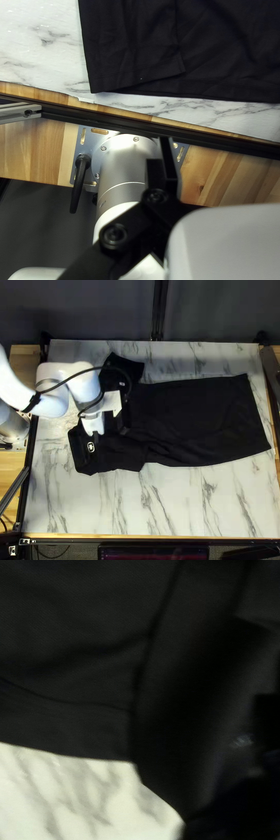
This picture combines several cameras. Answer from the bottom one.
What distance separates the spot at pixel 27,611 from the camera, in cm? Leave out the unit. 22.5
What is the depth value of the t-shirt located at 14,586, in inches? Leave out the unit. 8.6
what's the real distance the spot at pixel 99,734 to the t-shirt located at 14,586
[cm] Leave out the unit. 8.0
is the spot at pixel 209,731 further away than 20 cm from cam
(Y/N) Y
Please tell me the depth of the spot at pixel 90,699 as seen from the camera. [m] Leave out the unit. 0.248
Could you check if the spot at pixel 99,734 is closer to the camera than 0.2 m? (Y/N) N
